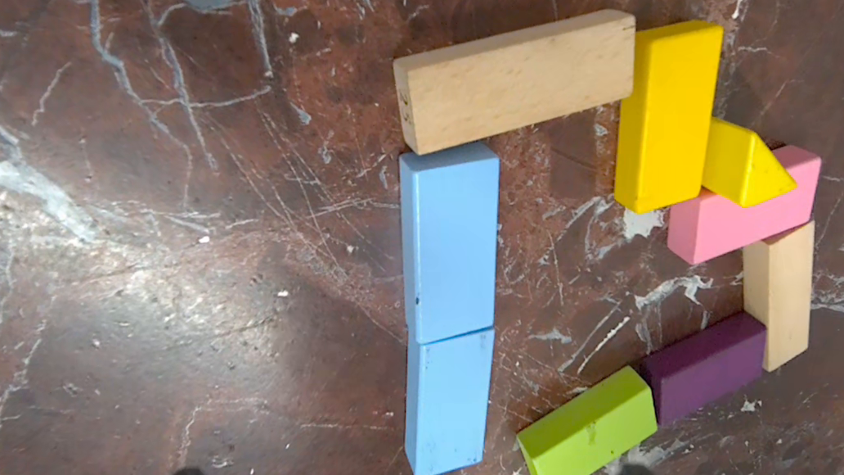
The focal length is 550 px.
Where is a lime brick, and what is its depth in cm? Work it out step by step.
Position in the image: (584, 430)
Edge pixels: (529, 470), (652, 392)
Size in the image = sqrt((652 - 529)**2 + (470 - 392)**2) = 146 px
Actual size ~ 6.3 cm
Depth = focal length * actual size / size in the image = 550 * 6.3 / 146 = 23.7 cm
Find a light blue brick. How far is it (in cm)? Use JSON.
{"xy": [445, 401], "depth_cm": 20.4}
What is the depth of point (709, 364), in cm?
25.2
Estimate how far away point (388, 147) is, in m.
0.175
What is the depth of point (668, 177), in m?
0.200
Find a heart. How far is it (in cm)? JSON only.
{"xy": [514, 78], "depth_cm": 16.4}
